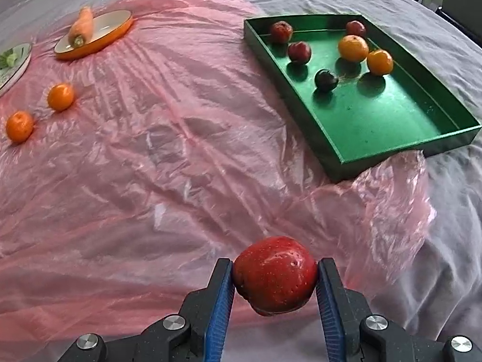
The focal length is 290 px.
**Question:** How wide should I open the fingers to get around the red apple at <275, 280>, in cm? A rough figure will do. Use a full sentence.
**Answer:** Side to side, the width of the red apple at <275, 280> is about 3 centimeters.

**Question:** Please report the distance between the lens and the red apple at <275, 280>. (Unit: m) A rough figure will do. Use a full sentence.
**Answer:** The red apple at <275, 280> appears at a camera distance of 0.10 meters.

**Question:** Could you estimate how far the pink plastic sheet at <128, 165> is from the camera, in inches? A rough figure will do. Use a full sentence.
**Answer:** Relative to the camera, the pink plastic sheet at <128, 165> sits at a depth of 10 inches.

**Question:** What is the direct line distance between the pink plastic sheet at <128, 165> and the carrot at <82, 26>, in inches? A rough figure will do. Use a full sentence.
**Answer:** In the real scene, the pink plastic sheet at <128, 165> and the carrot at <82, 26> are separated by 14 inches, point to point.

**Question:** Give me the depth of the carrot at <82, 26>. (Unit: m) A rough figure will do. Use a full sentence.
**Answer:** The camera is separated from the carrot at <82, 26> by 0.39 meters.

